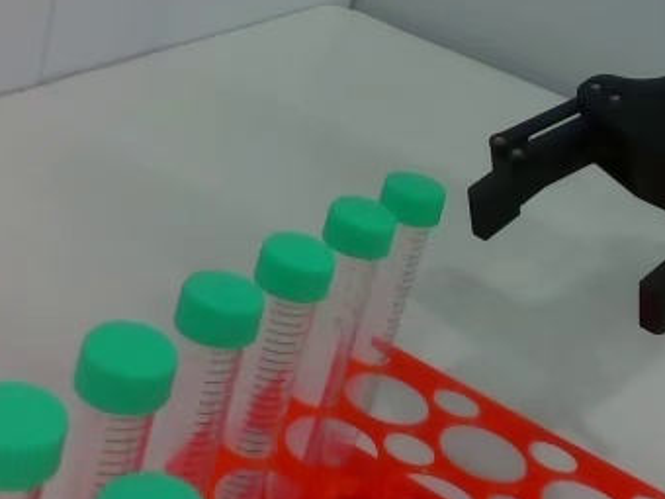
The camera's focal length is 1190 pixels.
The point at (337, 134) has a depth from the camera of 709 mm.
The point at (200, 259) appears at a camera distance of 526 mm.
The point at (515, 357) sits 528 mm from the camera.
